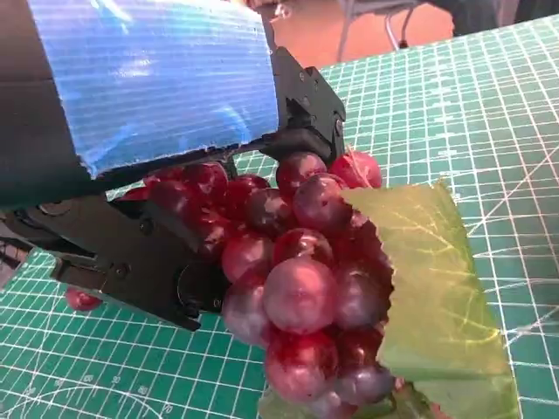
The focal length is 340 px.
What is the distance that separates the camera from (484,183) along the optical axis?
0.154m

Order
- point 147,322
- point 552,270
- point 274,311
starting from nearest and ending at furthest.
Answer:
1. point 274,311
2. point 552,270
3. point 147,322

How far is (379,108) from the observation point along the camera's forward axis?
0.731ft

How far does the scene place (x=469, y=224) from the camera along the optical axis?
0.142 metres

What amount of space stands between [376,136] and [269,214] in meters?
0.122

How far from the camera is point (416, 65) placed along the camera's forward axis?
24.7 centimetres

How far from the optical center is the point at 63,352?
16.4cm

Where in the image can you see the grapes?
(297, 279)

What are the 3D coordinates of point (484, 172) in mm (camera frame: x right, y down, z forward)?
(96, -18, 159)

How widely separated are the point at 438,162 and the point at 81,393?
0.196 meters

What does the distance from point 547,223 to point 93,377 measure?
0.198 metres

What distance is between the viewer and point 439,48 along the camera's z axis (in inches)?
9.94

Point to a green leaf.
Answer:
[437, 305]

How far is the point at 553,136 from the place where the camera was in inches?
6.30

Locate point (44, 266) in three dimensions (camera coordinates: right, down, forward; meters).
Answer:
(-0.150, 0.035, 0.217)

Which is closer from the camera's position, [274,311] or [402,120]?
[274,311]

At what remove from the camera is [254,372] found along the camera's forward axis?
5.01 inches

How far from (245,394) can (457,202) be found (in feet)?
0.390

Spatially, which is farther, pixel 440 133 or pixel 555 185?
pixel 440 133
